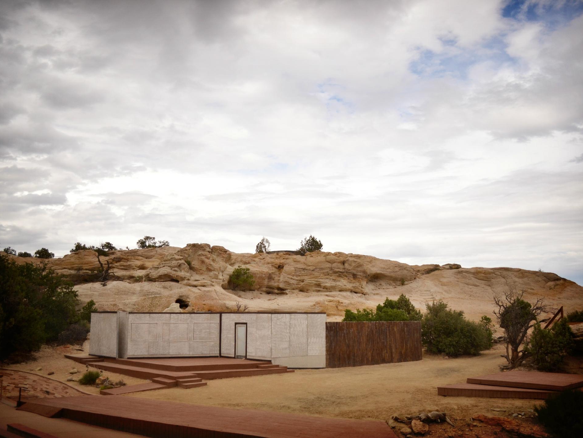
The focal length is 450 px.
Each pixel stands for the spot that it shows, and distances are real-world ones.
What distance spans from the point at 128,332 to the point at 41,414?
29.5 ft

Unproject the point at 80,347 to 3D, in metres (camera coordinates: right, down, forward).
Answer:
(-11.27, 6.86, 24.00)

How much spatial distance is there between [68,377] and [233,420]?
1076 centimetres

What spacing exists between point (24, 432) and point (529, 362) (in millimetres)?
14614

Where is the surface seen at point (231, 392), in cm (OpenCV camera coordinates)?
(-186, 538, 1394)

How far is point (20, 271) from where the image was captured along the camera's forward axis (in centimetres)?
2445

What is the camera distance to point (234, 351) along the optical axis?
68.0 ft

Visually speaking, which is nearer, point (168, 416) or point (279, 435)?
point (279, 435)

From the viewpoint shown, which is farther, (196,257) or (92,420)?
(196,257)

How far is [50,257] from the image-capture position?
58.6 metres

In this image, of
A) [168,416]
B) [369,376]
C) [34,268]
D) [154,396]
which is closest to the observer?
[168,416]

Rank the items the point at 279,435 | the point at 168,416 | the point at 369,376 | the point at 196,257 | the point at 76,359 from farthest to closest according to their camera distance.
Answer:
the point at 196,257
the point at 76,359
the point at 369,376
the point at 168,416
the point at 279,435

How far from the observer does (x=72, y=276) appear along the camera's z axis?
42.6m

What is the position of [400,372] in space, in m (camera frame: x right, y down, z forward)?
(4.31, 6.03, 17.73)

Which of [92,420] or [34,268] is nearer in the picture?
[92,420]

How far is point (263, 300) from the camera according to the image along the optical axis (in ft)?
149

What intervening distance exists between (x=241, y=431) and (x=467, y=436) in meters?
4.15

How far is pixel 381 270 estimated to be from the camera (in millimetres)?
56230

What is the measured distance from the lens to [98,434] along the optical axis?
895cm

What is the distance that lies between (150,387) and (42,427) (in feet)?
17.3

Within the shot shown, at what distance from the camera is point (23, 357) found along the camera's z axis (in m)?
19.2

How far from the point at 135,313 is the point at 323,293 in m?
30.3

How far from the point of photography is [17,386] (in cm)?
1462
